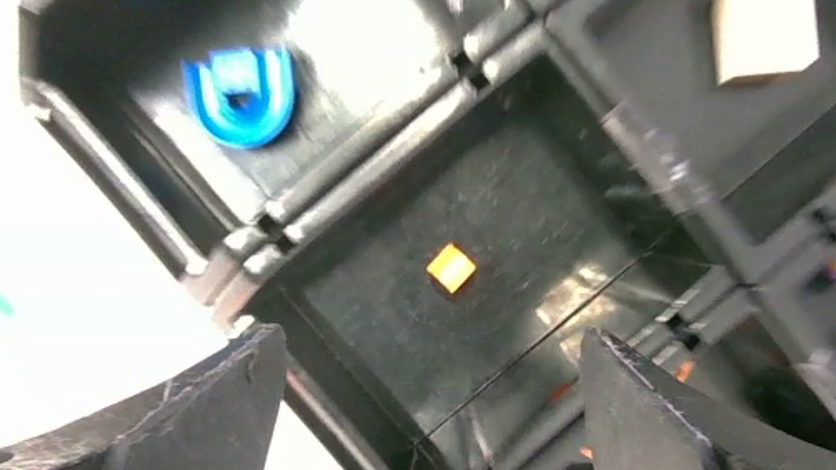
Prompt: how much to nudge the hand left or right for the lone small orange brick near (448, 267)
Measure in millimeters.
Response: Estimate: 3 millimeters right.

Prompt: How much approach distance remains between the fingertips and the lone small orange brick near (448, 267) in millimeters?
Response: Still 109 millimeters.

